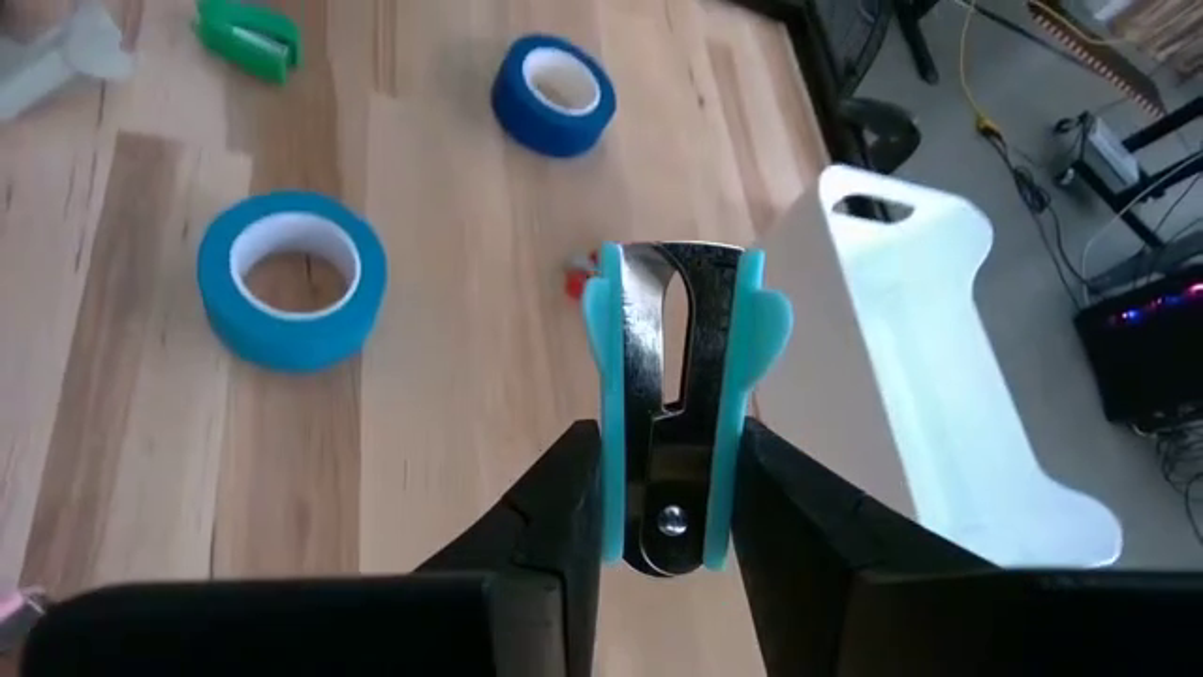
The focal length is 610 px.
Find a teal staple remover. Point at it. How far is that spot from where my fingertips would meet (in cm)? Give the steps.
Where the fingertips would meet: pixel (671, 442), depth ≈ 10.9 cm
Teal staple remover: pixel (670, 442), depth ≈ 9.6 cm
Ahead = object depth − fingertip depth = 9.6 − 10.9 = -1.3 cm
Right of the fingertips ≈ -0.1 cm
Down from the fingertips ≈ -0.2 cm
Distance = √(ahead² + right² + down²) = √((-1.3)² + (-0.1)² + (-0.2)²) = 1.3 cm
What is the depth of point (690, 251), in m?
0.10
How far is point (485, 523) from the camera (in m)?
0.07
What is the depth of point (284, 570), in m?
0.20
